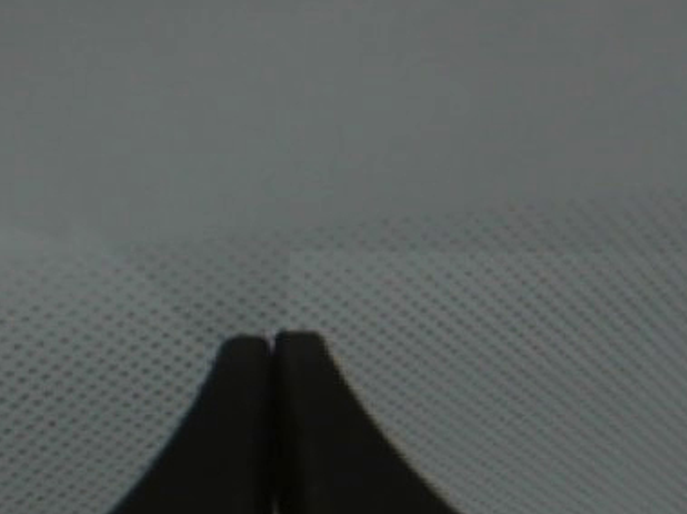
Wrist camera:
Camera-to-spot at pixel (312,368) range, in m?

0.107 metres

Tell me how far it is between the spot at pixel (347,478) and the spot at pixel (299,493). In m, please.

0.005 metres

For the log: distance between the spot at pixel (312,368) and the spot at pixel (265,493), in m?

0.022 metres

Please report the distance between the lens and the spot at pixel (265,493). In m, please.

0.088 metres

Let me check the distance from the spot at pixel (229,446) to the spot at pixel (323,426). In m, please.

0.010 metres

Give the depth of the spot at pixel (323,426) relative to the camera. In m, please.

0.094 metres

